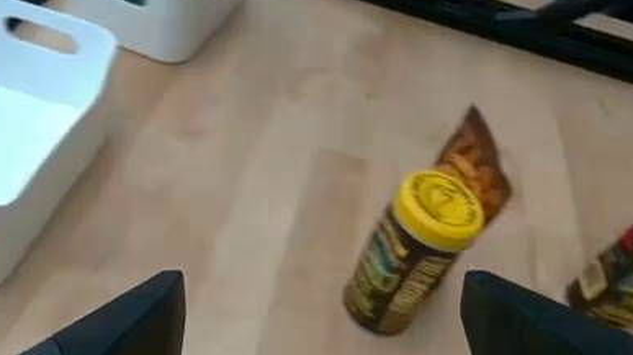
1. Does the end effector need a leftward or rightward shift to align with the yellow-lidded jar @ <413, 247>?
Right, I think.
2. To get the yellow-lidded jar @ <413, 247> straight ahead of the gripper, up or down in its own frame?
Move down.
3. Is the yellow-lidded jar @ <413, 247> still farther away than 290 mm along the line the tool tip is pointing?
no
